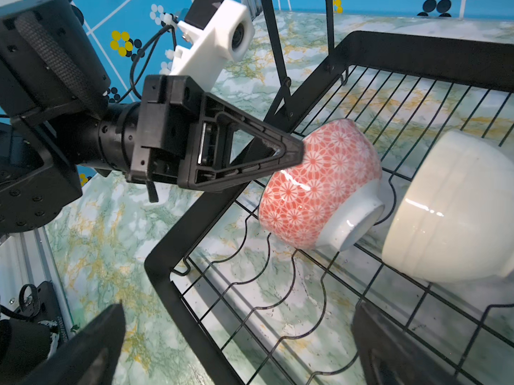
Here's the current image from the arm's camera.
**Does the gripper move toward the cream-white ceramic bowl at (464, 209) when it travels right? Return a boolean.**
true

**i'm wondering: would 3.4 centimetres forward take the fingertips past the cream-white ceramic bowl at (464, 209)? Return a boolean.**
false

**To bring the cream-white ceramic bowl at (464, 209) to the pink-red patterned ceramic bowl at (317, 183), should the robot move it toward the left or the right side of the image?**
left

